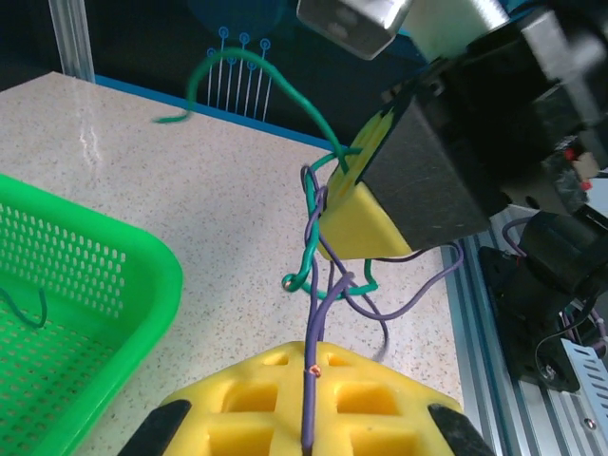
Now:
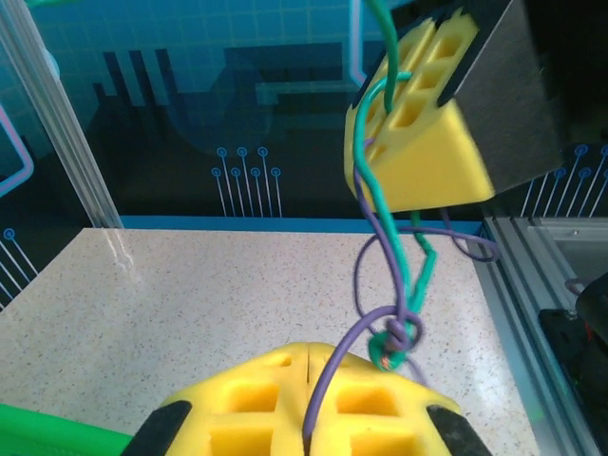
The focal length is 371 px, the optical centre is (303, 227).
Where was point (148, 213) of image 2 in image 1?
[127, 81]
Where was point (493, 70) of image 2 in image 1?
moved
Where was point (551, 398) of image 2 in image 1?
[473, 307]
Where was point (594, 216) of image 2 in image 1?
hidden
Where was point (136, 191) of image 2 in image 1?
[120, 52]
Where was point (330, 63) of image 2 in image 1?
out of view
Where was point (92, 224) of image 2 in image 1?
[63, 71]
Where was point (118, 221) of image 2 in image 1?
[91, 78]
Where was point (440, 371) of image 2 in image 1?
[385, 267]
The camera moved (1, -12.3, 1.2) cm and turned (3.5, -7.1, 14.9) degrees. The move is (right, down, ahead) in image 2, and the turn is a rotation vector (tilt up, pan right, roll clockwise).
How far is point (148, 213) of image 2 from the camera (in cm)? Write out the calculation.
Same point in image 1: (127, 81)
Lens distortion: small
With the camera's turn undone = (127, 81) rotated by (-3.5, 7.1, -14.9) degrees = (157, 154)
Parallax in y = 154 - 213 = -59 px
Pixels from centre = 154 - 227 = -73 px
Depth = (focal length * move down - pixels from centre * move ahead) / parallax = (371 * (-12.3) - (-73) * 1.2) / (-59) = (-4563.3 - (-87.6)) / (-59) = -4475.7 / (-59) = 75.9 cm
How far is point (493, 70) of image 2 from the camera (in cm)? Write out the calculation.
Same point in image 1: it moved, so can't triangulate
Depth ≈ 10.1 cm
